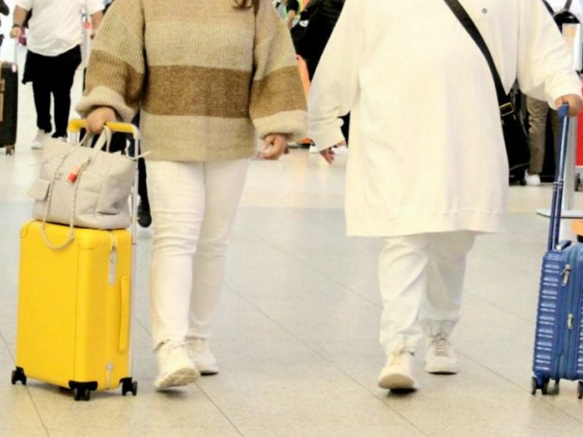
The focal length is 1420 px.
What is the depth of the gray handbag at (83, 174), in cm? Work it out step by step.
Edge pixels: (32, 183), (135, 183)
True size: about 29.6 cm
Apparent size = 135 - 32 = 103 px
Distance from the camera = focal length * true size / apparent size = 1420 * 29.6 / 103 = 408.1 cm
